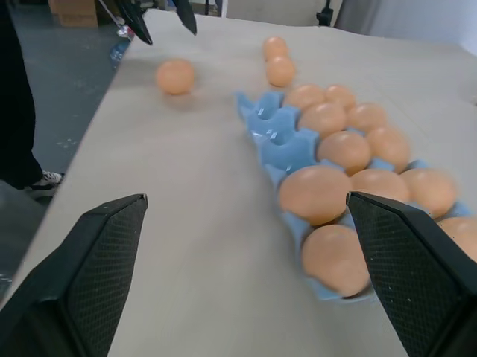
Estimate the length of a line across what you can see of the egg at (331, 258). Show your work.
Actual span ≈ 4.1 cm
Opposite edges: (323, 226), (342, 295)
Span in pixels = √((342 − 323)² + (295 − 226)²) = 72 px
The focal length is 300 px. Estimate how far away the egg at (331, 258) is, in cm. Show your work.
Distance from the camera = focal length × actual span / span in pixels = 300 × 4.1 / 72 = 17.1 cm
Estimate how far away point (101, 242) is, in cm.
6.8
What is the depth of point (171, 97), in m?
0.360
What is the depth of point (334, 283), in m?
0.168
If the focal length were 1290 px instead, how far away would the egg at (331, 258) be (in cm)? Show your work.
Distance from the camera = focal length × actual span / span in pixels = 1290 × 4.1 / 72 = 73.5 cm
